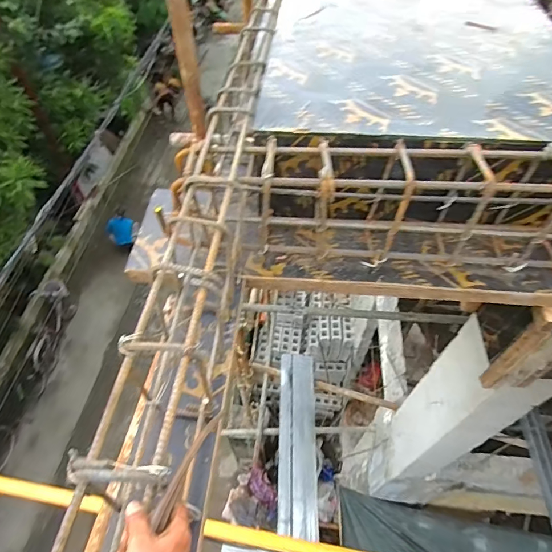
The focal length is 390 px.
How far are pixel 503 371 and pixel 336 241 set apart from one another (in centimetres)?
74.4

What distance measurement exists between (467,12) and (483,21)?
7.4 centimetres

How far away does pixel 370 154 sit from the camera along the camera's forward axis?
895 mm

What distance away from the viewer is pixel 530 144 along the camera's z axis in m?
0.85

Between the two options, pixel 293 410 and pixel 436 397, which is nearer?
pixel 436 397

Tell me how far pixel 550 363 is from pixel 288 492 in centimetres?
182.2

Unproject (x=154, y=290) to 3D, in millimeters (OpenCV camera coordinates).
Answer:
(-196, 23, 620)

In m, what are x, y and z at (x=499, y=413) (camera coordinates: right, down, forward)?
(0.946, 0.581, 1.685)

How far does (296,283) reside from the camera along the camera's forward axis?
0.97 m

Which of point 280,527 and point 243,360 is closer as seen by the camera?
point 280,527

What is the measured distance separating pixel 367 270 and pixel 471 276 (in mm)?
252

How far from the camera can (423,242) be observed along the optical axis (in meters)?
1.04

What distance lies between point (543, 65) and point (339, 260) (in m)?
0.76

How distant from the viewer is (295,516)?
2.34 meters

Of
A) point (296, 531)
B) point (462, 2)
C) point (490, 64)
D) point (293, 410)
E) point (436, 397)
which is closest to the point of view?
point (490, 64)

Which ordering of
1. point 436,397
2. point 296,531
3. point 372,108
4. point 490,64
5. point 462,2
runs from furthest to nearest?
point 296,531 → point 436,397 → point 462,2 → point 490,64 → point 372,108

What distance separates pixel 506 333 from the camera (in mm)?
1395

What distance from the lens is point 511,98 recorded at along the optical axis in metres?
0.95

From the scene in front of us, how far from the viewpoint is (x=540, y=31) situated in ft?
3.88

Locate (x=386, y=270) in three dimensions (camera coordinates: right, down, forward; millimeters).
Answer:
(268, -14, 956)

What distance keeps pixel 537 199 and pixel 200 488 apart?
0.97 metres

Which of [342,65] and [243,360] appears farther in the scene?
[243,360]

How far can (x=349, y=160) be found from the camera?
0.92 metres
